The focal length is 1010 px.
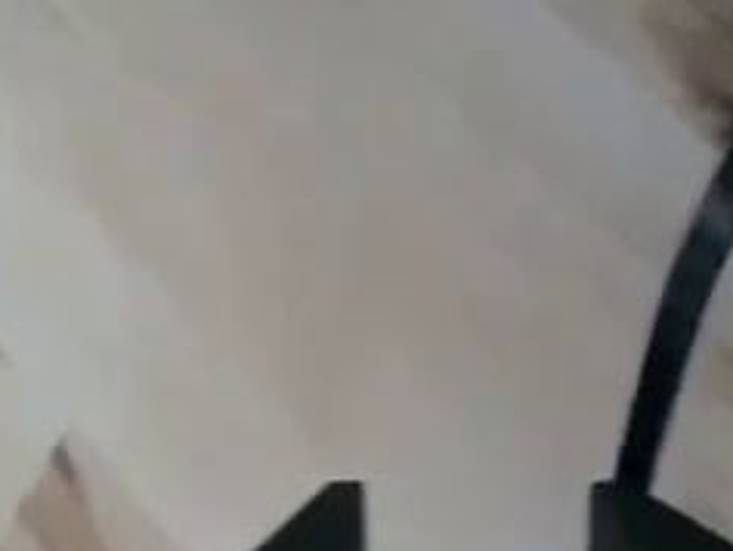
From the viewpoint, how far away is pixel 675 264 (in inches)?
6.17

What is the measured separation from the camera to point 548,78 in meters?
0.162

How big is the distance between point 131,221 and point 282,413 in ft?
0.165

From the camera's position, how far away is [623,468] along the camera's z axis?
0.166m

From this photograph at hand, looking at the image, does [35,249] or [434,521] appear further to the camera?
[35,249]

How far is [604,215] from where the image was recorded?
16.1 centimetres

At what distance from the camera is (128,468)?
219mm

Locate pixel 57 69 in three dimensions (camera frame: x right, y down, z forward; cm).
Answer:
(-6.2, -4.1, 21.0)

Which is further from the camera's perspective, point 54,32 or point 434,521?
point 54,32

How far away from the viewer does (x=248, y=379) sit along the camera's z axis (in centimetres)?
20.0

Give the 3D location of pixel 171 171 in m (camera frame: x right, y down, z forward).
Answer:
(-0.038, -0.020, 0.201)

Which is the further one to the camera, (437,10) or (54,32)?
(54,32)

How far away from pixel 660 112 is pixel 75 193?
12.1 centimetres

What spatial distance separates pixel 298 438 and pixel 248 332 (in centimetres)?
2.3

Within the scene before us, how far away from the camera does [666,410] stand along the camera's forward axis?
0.526ft

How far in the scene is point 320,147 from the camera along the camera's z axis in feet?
0.603

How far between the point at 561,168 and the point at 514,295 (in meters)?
0.023

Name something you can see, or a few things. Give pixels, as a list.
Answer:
- thin dark zip tie (678, 329)
